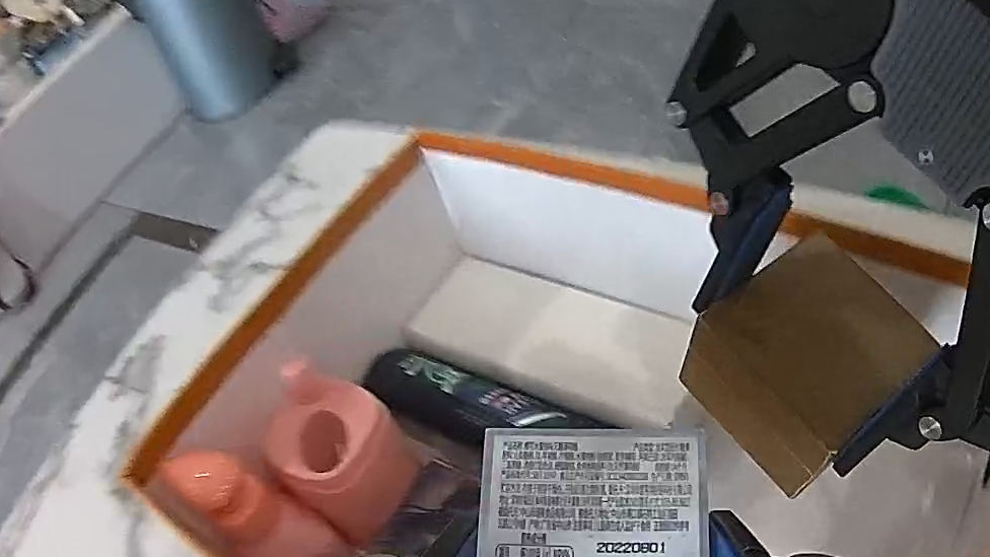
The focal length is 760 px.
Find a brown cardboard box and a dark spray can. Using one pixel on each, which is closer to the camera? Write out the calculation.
Brown cardboard box: pixel (802, 365), depth: about 20.6 cm
Dark spray can: pixel (480, 394), depth: about 36.2 cm
Comparison: 20.6 < 36.2
Closer to the camera: brown cardboard box
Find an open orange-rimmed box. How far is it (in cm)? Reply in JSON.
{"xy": [275, 302], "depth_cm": 32.1}
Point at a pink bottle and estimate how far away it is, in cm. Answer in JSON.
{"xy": [316, 474], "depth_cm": 30.4}
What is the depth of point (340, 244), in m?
0.346
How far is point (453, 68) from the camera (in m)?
1.444
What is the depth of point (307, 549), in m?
0.297
